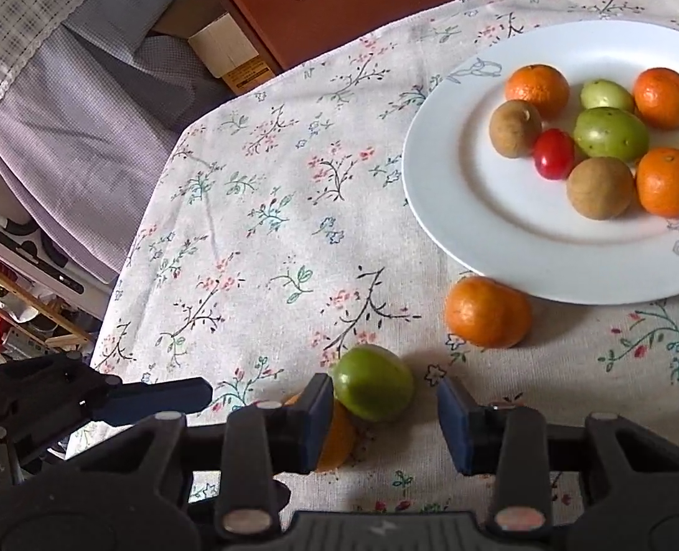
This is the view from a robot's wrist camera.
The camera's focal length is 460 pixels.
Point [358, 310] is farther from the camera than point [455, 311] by 5 centimetres.
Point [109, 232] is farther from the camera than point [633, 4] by 39 centimetres.
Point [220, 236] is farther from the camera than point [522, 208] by 12 centimetres.
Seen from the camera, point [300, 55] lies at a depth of 39 centimetres.
